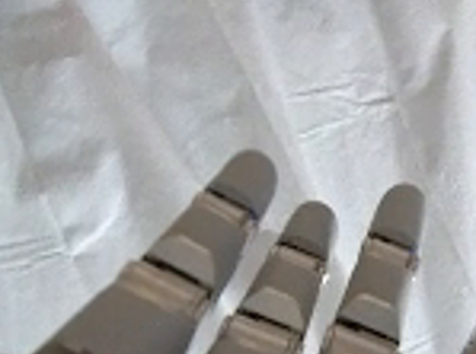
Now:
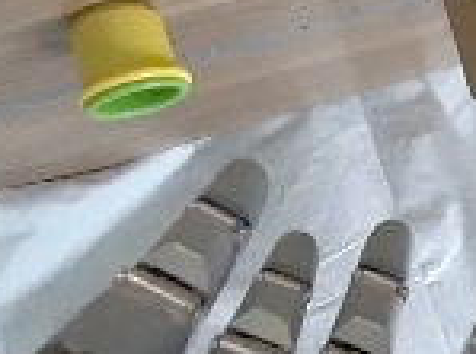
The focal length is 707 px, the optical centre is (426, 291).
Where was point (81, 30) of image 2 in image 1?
out of view
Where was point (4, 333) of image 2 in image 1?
out of view
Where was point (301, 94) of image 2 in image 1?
out of view
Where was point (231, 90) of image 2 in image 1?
out of view
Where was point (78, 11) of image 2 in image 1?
out of view
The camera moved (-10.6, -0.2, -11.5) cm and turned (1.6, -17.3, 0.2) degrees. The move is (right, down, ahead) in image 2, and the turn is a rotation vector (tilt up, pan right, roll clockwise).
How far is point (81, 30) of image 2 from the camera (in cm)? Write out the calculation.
In image 1: out of view, so can't triangulate
Estimated depth ≈ 33.2 cm
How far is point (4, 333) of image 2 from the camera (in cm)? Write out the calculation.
In image 1: out of view, so can't triangulate
Estimated depth ≈ 64.7 cm
